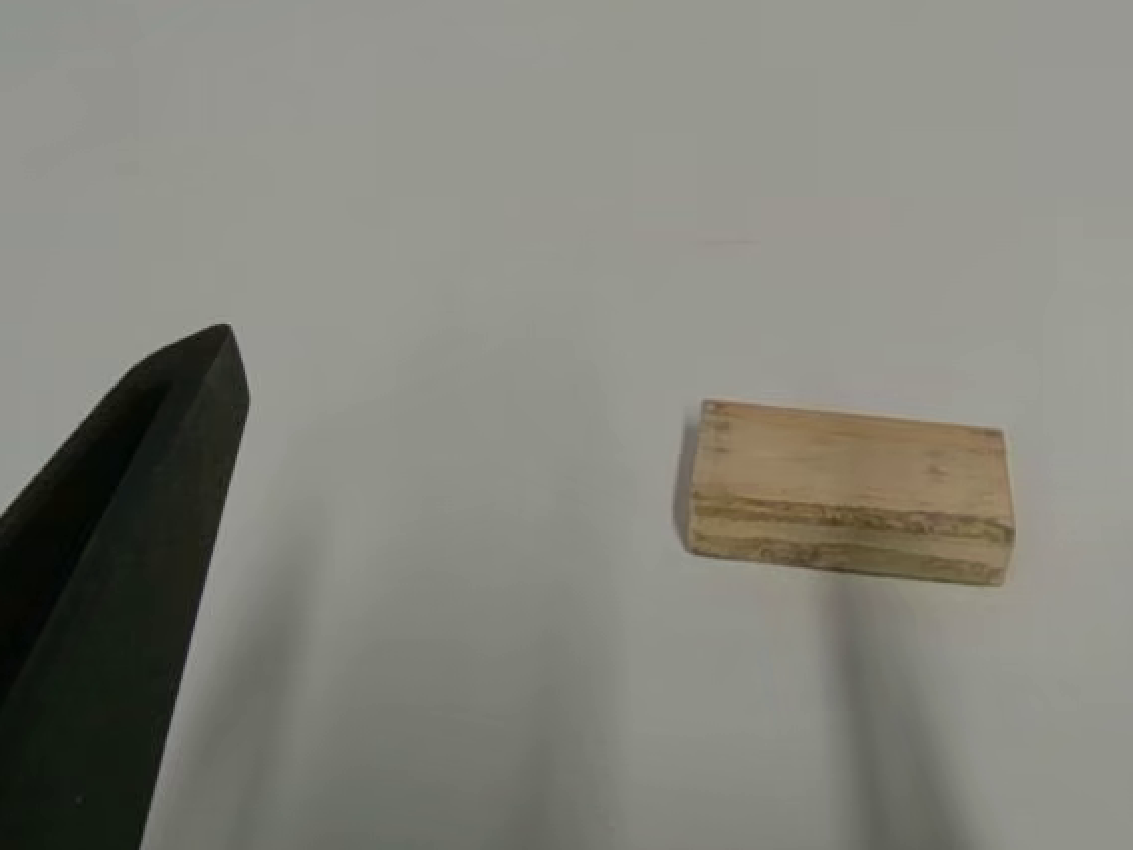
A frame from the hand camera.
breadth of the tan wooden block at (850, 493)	1.2 inches.
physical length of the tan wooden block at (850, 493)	2.3 inches.
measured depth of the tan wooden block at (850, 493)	9.5 inches.
